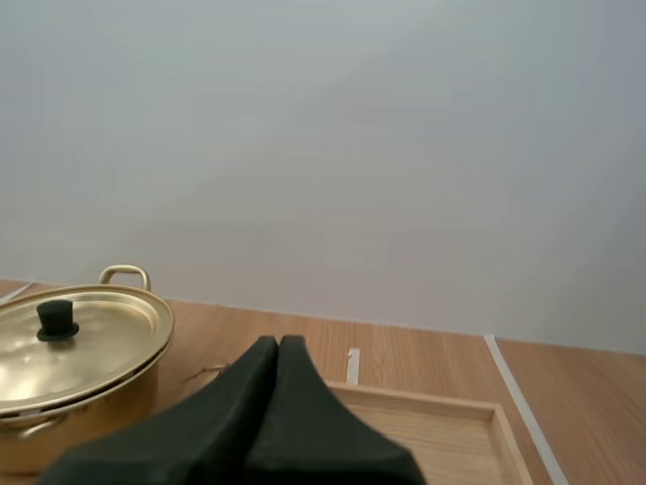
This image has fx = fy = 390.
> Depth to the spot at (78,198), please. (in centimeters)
~49.0cm
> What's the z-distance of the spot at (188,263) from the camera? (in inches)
~19.9in
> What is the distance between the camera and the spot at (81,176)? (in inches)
~18.9in
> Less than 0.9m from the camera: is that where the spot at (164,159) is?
Yes
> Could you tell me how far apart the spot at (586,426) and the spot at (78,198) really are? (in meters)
~0.610m
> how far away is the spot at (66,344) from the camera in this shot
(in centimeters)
~29.8cm
